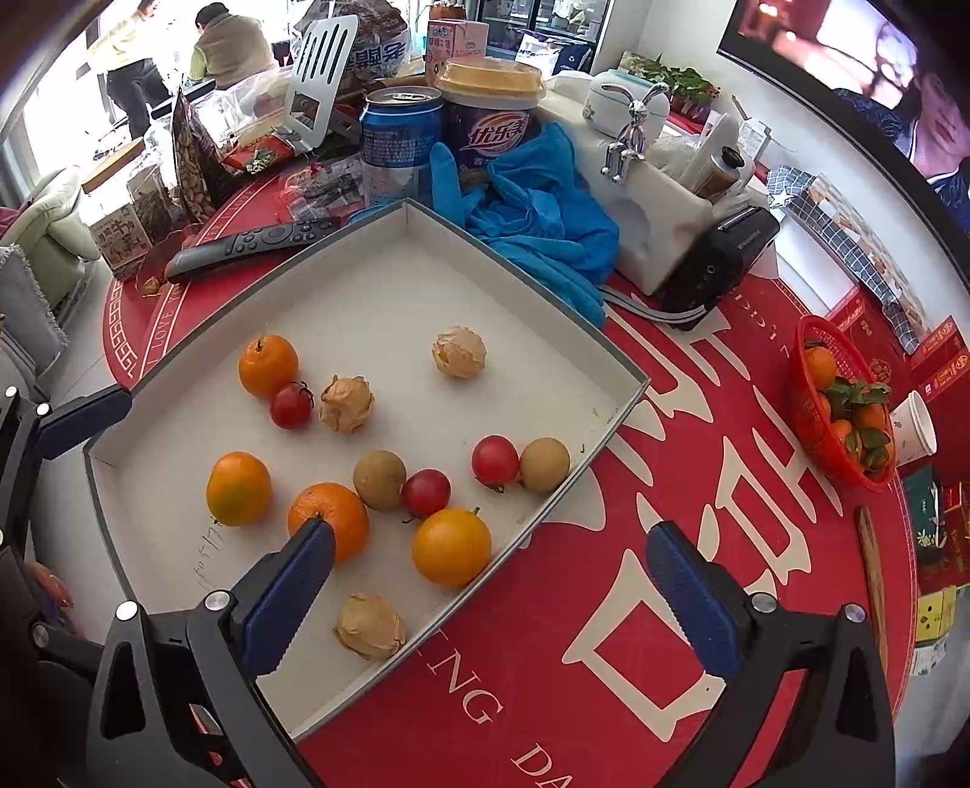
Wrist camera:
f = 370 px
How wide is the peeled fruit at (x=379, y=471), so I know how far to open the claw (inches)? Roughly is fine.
1
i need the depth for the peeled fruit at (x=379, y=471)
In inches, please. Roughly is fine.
6
